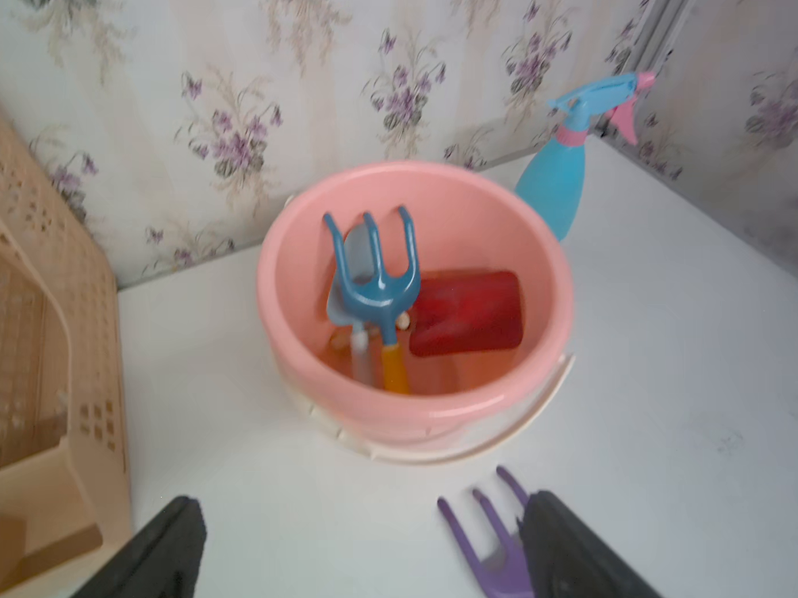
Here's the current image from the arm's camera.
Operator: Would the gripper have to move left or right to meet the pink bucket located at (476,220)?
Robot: right
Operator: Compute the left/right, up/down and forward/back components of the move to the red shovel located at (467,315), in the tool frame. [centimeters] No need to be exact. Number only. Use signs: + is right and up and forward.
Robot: 8, -7, 21
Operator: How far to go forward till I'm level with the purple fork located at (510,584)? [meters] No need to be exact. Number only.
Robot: 0.11
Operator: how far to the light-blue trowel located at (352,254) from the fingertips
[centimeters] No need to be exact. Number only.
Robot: 25
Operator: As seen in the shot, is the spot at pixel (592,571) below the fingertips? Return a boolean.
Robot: true
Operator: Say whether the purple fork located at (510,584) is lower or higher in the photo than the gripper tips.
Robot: lower
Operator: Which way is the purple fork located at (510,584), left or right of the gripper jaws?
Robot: right
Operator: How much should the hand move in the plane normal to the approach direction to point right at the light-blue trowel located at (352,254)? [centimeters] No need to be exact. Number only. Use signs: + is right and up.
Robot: -1, -4
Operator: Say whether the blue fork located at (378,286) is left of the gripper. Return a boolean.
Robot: false
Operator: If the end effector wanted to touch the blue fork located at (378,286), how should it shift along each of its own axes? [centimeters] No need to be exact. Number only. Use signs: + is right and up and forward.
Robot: 1, -6, 23
